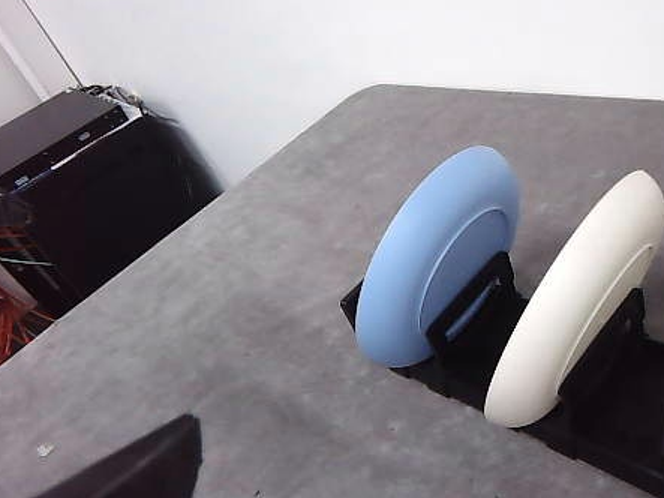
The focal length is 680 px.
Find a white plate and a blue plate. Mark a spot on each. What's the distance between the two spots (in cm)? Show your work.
White plate: pixel (603, 263), depth ≈ 38.4 cm
Blue plate: pixel (456, 221), depth ≈ 48.7 cm
Offset in the image plane ≈ 8.6 cm
Depth offset = 48.7 − 38.4 = 10.3 cm
Total distance = √(offset in the image plane² + depth offset²) = √(8.6² + 10.3²) = 13.4 cm
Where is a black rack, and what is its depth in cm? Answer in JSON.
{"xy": [619, 393], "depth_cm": 51.5}
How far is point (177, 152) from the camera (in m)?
1.808
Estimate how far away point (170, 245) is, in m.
0.940
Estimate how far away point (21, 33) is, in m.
2.040
